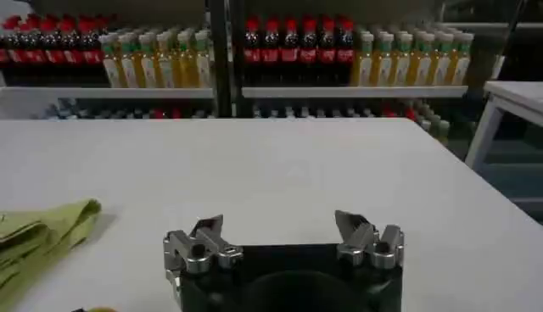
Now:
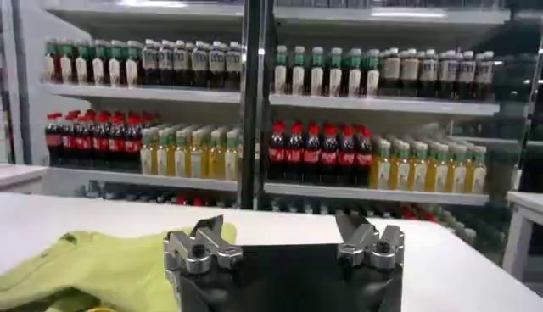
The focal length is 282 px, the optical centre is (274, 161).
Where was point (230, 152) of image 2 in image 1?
[201, 56]
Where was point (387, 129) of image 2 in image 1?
[372, 18]
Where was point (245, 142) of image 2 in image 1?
[216, 45]
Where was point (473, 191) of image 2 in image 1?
[453, 82]
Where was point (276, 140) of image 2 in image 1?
[250, 39]
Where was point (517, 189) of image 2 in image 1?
[496, 78]
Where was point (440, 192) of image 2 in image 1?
[421, 86]
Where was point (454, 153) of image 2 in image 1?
[440, 43]
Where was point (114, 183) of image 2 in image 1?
[84, 99]
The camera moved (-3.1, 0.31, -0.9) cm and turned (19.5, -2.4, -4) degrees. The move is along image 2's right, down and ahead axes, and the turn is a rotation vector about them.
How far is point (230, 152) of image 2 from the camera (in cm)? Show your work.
In image 1: (201, 56)
Lens distortion: small
Corrected for the turn = (201, 56) rotated by (-19.5, 2.4, 4) degrees = (222, 153)
Shift in x = 222 - 230 = -8 px, too small to triangulate
Depth by eye ≈ 117.2 cm
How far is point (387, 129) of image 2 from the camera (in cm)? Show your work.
In image 1: (372, 18)
Lens distortion: small
Corrected for the turn = (372, 18) rotated by (-19.5, 2.4, 4) degrees = (381, 130)
Shift in x = 381 - 387 = -6 px, too small to triangulate
Depth by eye ≈ 141.1 cm
